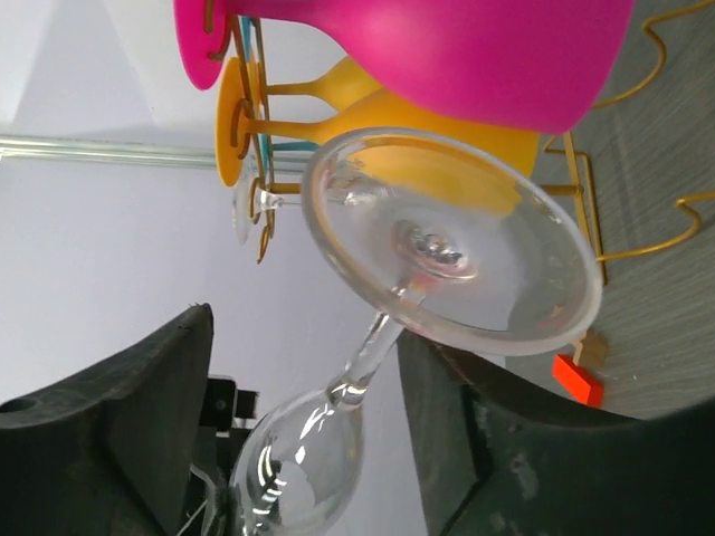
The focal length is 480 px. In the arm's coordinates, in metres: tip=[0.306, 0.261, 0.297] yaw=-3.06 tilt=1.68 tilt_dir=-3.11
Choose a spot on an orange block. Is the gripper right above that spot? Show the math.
Orange block: at (587, 390)
Where the gripper would land: right of the image
Offset right in the image ~ 0.169 m (as if seen from straight overhead; perspective puts the point's pixel left of the landing spot)
Offset up in the image ~ 0.301 m
Image right, in the arm's axes = (cos(yaw), sin(yaw)) = (cos(-3.06), sin(-3.06)) = (-0.997, -0.082)
Image up, in the arm's axes = (-sin(yaw), cos(yaw)) = (0.082, -0.997)
Move = offset right * image right + offset up * image up = 0.169 * (-0.997, -0.082) + 0.301 * (0.082, -0.997) = (-0.144, -0.314) m
Goal = tip + move = (0.306, 0.261) + (-0.144, -0.314) = (0.162, -0.053) m
Distance to move = sqrt((-0.144)**2 + (-0.314)**2) = 0.345 m
Lined up (within 0.02 m)? 0.345 >= 0.02, so no
